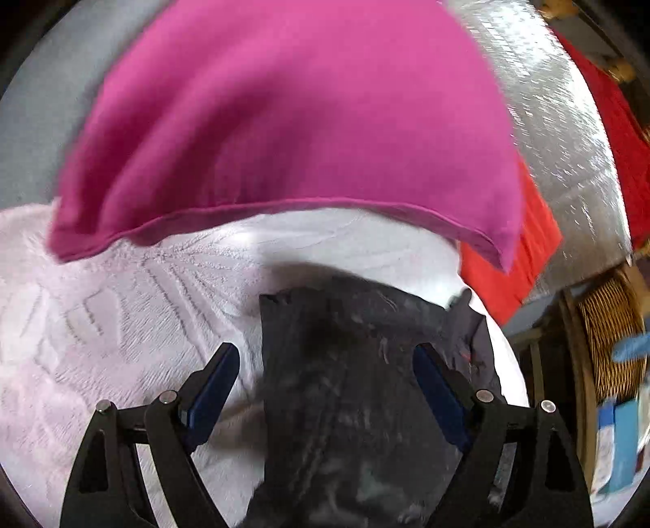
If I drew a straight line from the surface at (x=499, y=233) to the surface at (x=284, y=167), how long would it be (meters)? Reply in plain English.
A straight line from the surface at (x=499, y=233) to the surface at (x=284, y=167) would be 0.155 m long.
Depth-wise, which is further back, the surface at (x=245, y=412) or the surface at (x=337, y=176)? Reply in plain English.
Of the pair the surface at (x=245, y=412) and the surface at (x=337, y=176), the one farther out is the surface at (x=245, y=412).
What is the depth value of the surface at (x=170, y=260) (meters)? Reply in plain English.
Relative to the camera, the surface at (x=170, y=260) sits at a depth of 0.146 m.
